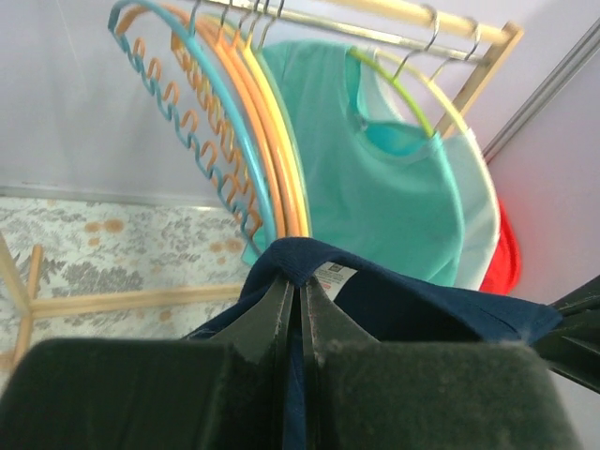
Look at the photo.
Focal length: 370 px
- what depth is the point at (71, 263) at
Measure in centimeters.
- approx. 69.8 centimeters
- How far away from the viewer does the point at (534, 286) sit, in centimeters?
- approx. 88.5 centimeters
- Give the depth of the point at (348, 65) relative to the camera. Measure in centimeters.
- approx. 48.0 centimeters
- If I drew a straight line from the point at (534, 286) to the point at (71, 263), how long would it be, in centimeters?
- approx. 103.6 centimeters
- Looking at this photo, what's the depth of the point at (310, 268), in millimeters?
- approx. 125 millimeters
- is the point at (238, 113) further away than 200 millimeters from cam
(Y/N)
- Y
